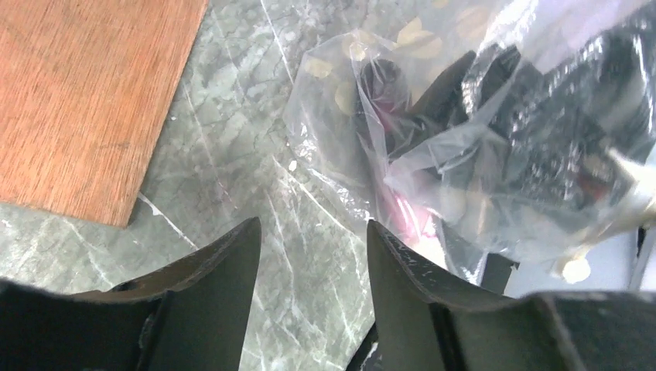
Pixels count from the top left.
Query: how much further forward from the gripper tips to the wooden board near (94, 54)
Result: About 75 millimeters, forward only.
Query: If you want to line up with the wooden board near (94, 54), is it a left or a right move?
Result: Left, no doubt.
